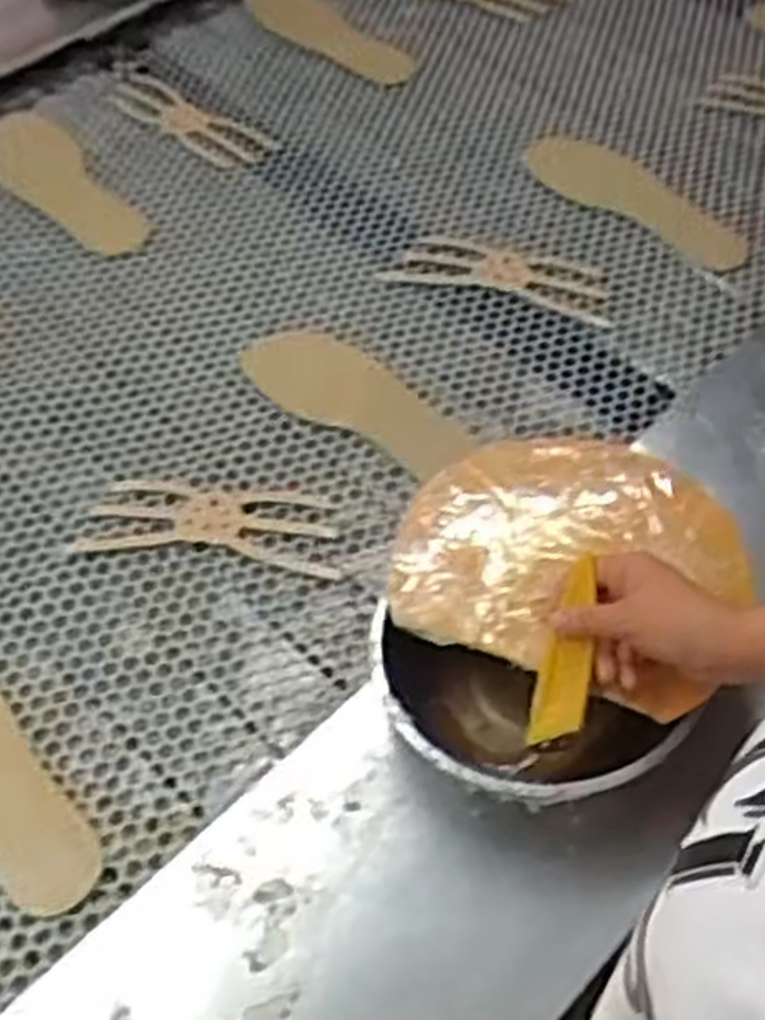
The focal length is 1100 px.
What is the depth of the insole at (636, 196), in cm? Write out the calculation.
Edge pixels: (531, 144), (747, 258)
Real size ≈ 24.4 cm
Size in pixels = √((747 - 531)² + (258 - 144)²) = 244 px
Distance from the camera = focal length × real size / size in pixels = 1100 × 24.4 / 244 = 110.0 cm
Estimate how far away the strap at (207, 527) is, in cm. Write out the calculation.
Edge pixels: (89, 510), (338, 537)
Real size ≈ 20.1 cm
Size in pixels = √((338 - 89)² + (537 - 510)²) = 250 px
Distance from the camera = focal length × real size / size in pixels = 1100 × 20.1 / 250 = 88.4 cm
